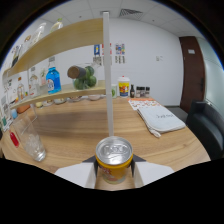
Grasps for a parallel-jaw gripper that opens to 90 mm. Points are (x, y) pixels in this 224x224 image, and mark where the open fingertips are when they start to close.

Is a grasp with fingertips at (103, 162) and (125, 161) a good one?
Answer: No

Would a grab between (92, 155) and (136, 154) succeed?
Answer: Yes

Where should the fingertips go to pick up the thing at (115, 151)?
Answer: [[92, 159], [137, 158]]

